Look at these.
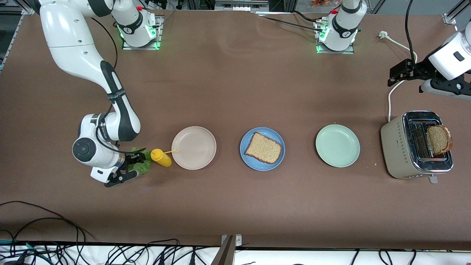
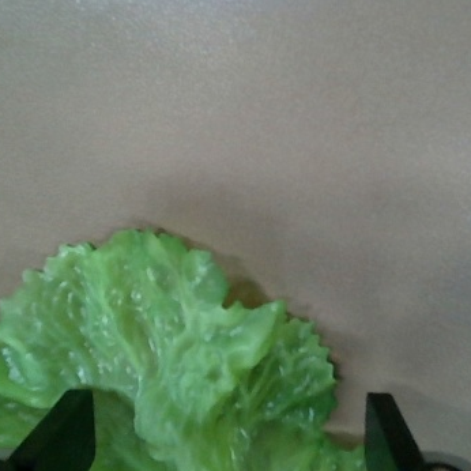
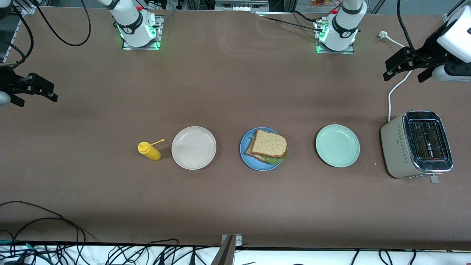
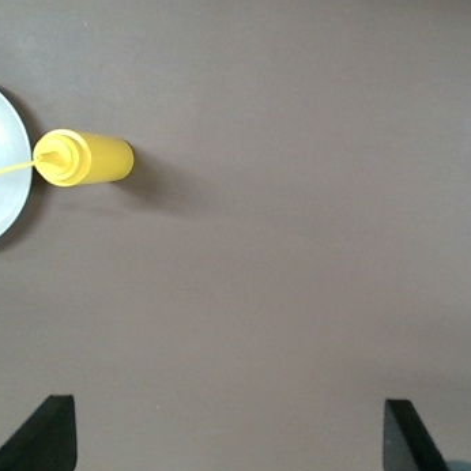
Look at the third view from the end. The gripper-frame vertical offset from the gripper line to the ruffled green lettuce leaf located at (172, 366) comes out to 23mm up.
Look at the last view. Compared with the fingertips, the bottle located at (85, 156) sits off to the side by 141mm left.
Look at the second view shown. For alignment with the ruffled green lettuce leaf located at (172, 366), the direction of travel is left.
